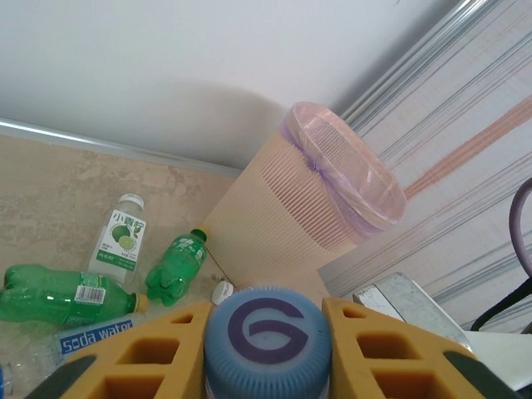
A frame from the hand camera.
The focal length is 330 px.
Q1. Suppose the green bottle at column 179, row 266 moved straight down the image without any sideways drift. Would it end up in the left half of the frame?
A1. yes

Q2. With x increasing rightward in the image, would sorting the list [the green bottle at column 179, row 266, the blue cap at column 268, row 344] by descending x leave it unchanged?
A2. no

